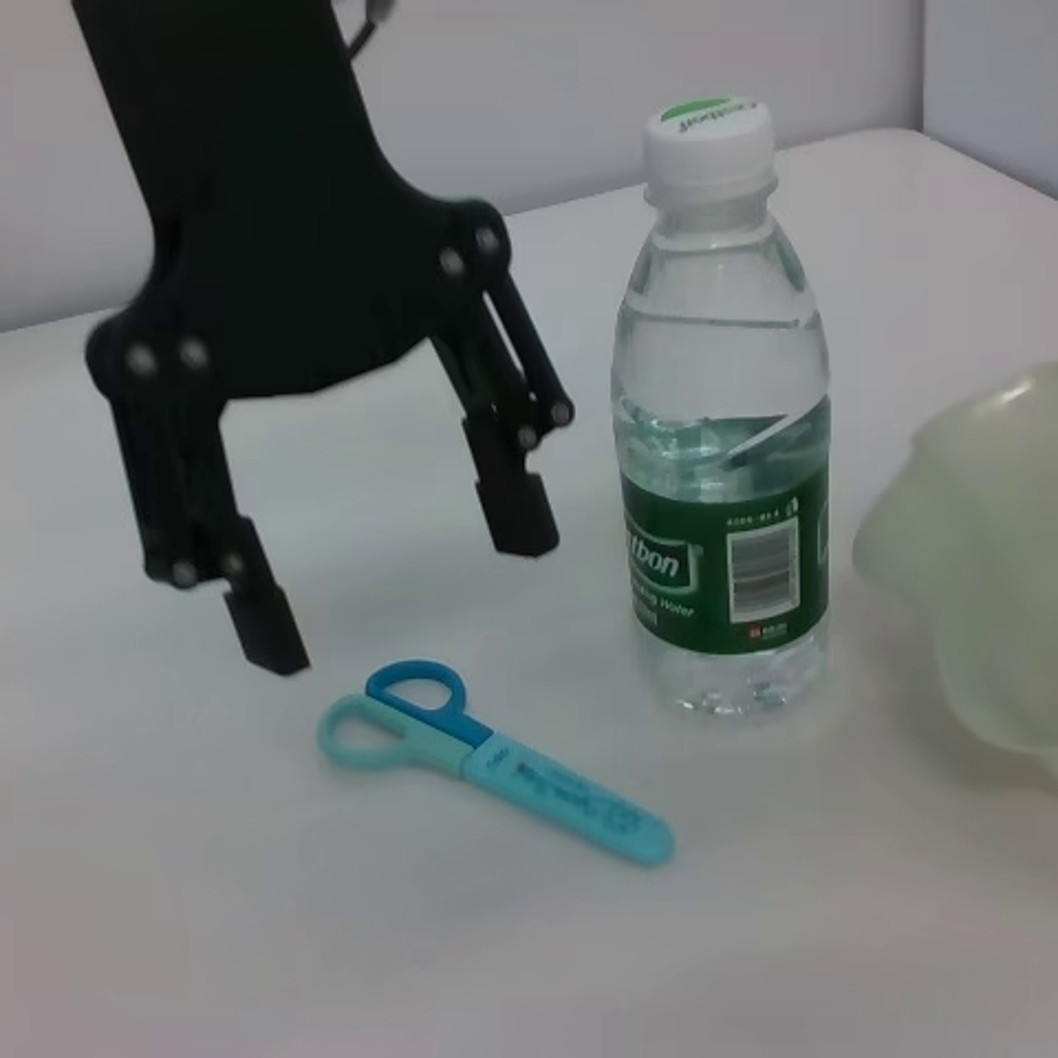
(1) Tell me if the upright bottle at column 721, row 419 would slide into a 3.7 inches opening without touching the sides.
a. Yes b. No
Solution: a.
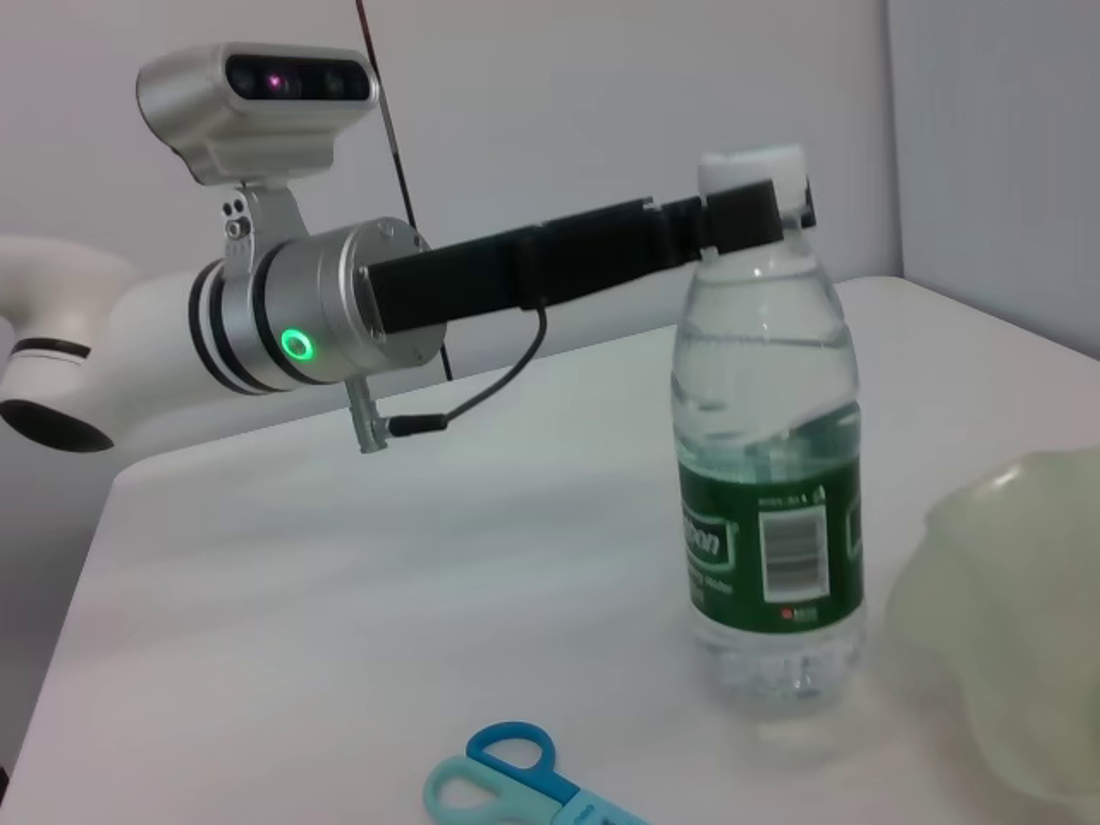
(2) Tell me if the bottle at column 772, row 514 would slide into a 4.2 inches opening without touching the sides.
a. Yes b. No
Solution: a.
